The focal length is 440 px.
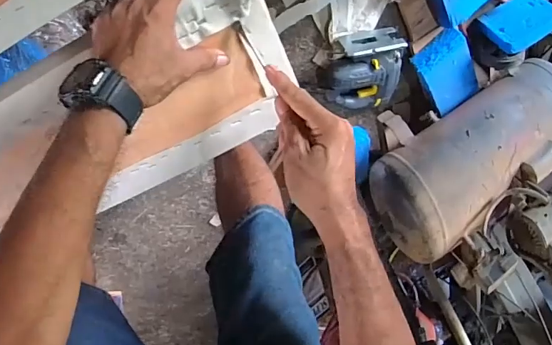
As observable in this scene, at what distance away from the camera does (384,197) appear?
0.976 m

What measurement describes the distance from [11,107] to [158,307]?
1.213 m

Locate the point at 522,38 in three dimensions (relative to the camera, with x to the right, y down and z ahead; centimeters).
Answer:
(63.4, -30.2, 92.7)

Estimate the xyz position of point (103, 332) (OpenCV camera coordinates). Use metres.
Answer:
(-0.233, 0.235, 0.561)

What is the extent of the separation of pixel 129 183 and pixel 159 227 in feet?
2.305

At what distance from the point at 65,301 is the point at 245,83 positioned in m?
0.290

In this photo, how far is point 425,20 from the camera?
3.090 feet

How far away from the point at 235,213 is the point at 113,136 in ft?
1.215

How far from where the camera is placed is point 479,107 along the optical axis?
0.969 metres

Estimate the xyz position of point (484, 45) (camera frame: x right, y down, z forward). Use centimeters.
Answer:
(56.8, -30.7, 102.8)

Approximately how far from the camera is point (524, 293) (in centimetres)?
104.8

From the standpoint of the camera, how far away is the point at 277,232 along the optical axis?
0.599m

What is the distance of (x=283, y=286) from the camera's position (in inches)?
21.67

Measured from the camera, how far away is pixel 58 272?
27.3 centimetres

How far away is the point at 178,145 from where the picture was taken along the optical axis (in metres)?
0.489

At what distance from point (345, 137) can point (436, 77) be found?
27.70 inches

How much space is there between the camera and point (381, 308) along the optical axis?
401 millimetres
